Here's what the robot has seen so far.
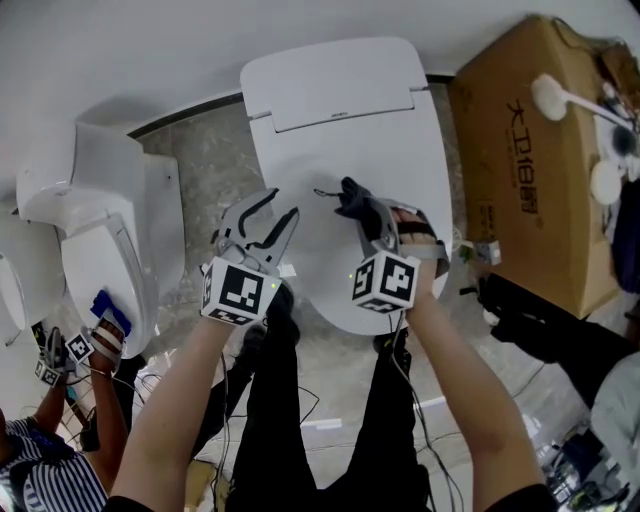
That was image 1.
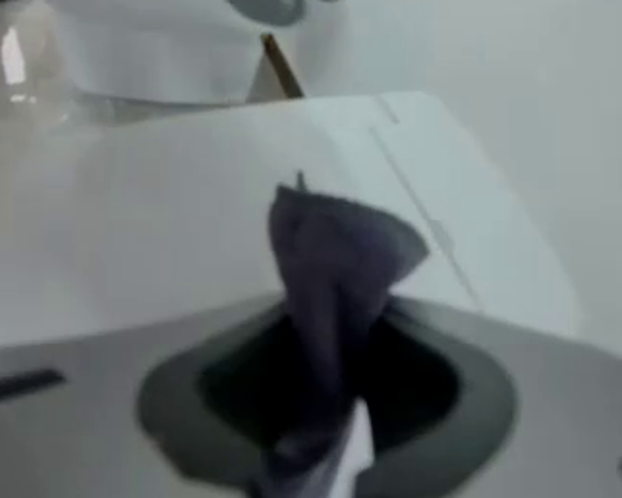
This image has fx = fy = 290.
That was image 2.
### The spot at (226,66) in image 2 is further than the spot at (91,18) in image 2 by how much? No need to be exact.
26 cm

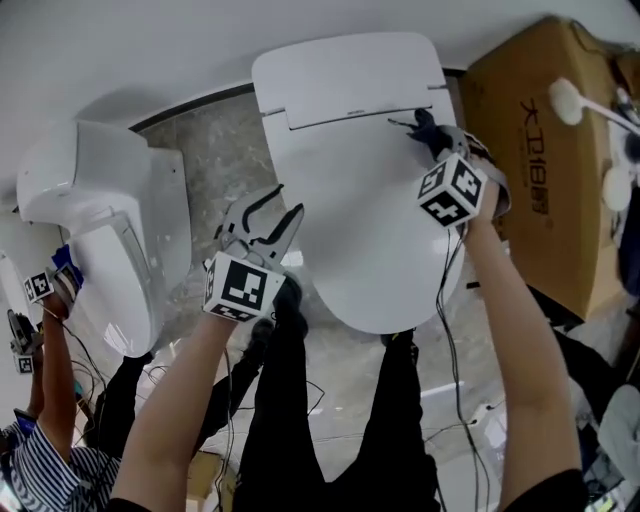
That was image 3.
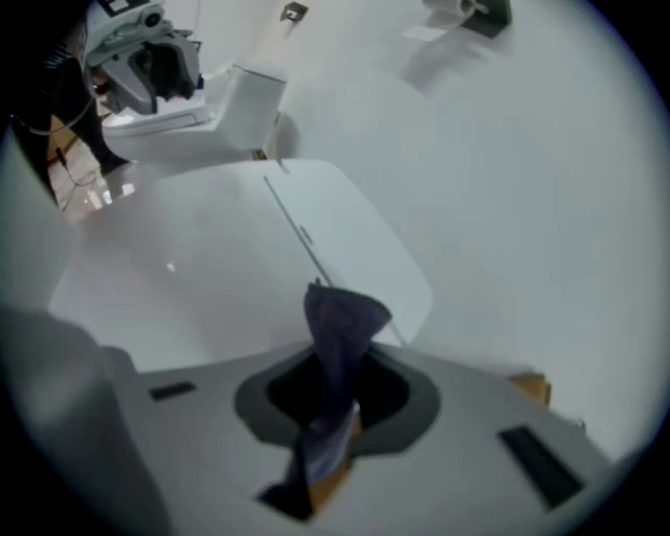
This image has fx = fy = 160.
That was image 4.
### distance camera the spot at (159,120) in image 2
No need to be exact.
19 cm

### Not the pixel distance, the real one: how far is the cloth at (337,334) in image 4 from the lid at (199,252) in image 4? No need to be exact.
16 cm

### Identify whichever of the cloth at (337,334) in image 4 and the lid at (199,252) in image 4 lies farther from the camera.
the lid

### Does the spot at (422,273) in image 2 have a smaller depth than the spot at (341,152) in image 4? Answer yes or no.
yes

